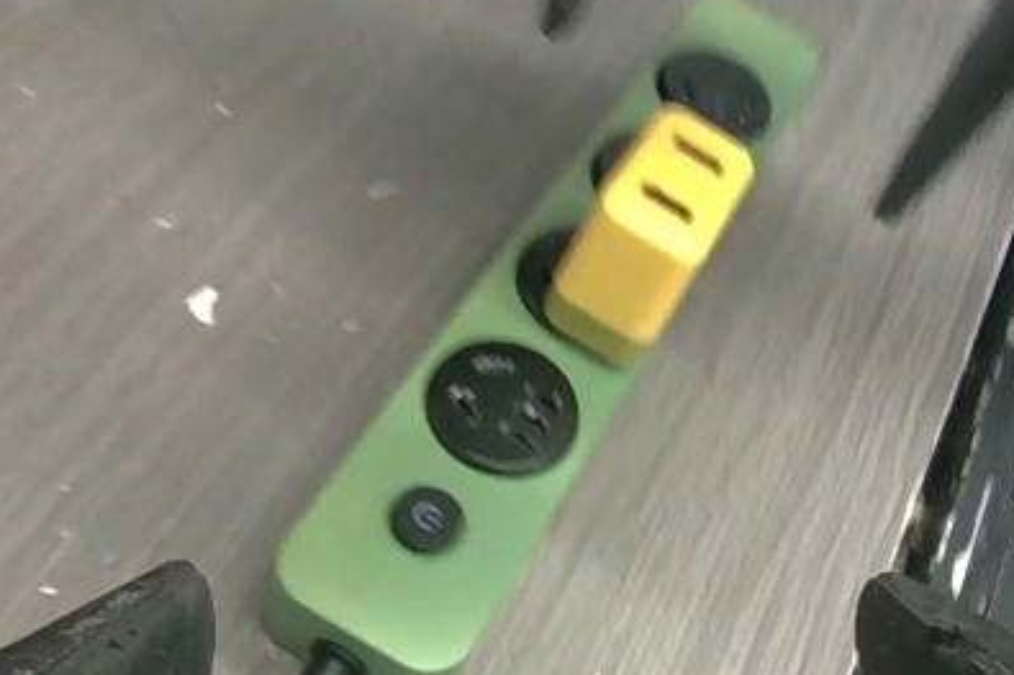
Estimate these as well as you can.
Imagine a barrier running down the right edge of the frame. Which would be nearer to it sideways, the green power strip or the yellow plug?
=> the yellow plug
Which way should the yellow plug slide to get farther from the centre of the photo, right or left?
=> right
